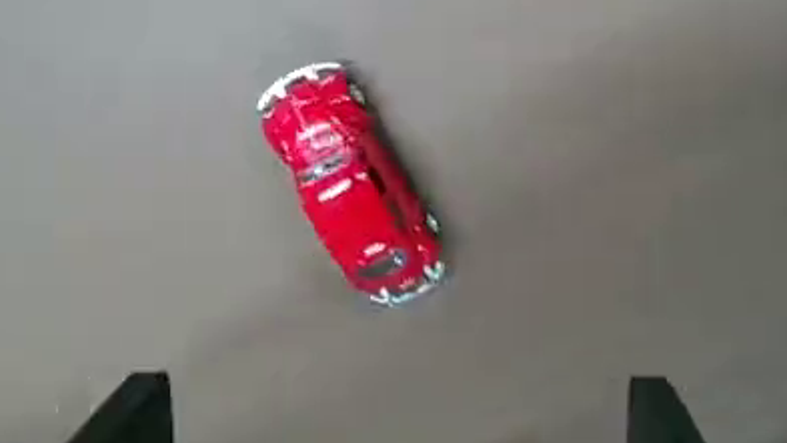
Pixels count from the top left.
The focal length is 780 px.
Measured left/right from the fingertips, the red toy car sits 32 mm left.
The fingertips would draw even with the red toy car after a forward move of 182 mm.
